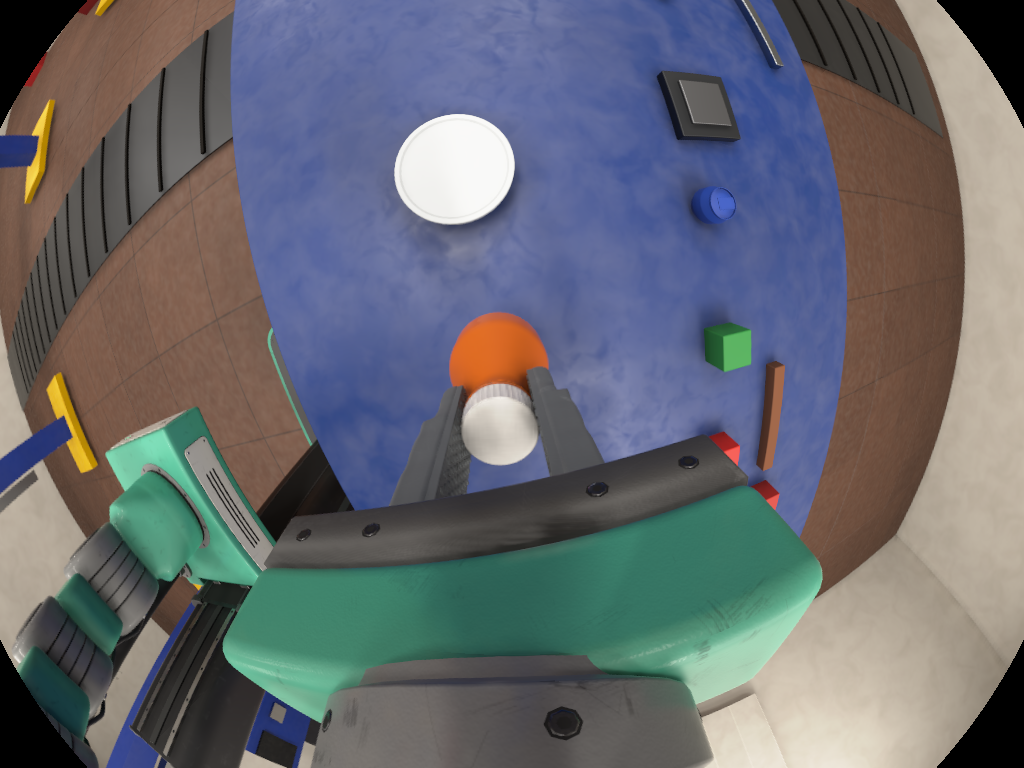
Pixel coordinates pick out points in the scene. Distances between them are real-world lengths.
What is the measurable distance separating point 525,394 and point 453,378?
7.1 centimetres

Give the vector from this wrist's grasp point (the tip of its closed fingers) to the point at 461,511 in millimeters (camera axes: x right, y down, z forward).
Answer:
(-4, 20, -116)

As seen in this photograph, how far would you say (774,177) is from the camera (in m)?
0.308

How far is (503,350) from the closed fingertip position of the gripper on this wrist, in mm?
26

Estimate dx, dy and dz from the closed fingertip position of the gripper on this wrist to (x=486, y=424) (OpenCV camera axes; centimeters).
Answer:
(-0.4, 1.0, -4.1)

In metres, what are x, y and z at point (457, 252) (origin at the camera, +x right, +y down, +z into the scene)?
(-0.057, -0.138, 0.342)

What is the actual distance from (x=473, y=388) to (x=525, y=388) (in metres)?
0.027

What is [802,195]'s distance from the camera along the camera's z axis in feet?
1.028

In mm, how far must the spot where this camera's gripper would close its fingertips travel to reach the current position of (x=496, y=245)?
218

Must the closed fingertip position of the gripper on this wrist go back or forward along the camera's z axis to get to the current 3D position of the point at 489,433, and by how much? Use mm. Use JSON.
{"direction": "back", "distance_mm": 40}

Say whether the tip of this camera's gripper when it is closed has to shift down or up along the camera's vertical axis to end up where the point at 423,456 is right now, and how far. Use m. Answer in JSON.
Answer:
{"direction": "down", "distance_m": 0.018}

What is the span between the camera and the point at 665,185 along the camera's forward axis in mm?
319

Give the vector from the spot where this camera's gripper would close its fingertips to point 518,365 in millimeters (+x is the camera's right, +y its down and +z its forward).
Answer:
(10, -17, -2)

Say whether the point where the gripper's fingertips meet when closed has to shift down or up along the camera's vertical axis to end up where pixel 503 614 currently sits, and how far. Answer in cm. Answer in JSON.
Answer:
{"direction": "down", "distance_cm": 2.7}

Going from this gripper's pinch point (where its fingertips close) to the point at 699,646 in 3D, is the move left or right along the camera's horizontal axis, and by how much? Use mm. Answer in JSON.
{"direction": "right", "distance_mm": 31}

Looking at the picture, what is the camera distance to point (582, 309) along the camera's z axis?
36.8 centimetres

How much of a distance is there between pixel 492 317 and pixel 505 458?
0.349ft

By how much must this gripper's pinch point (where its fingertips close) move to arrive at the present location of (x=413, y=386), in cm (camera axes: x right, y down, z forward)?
(-10.8, -0.4, 20.6)

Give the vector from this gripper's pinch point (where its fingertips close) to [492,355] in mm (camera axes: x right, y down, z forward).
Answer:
(-4, -23, 0)

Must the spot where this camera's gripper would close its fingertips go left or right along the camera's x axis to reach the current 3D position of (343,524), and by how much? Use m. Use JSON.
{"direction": "left", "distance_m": 0.034}
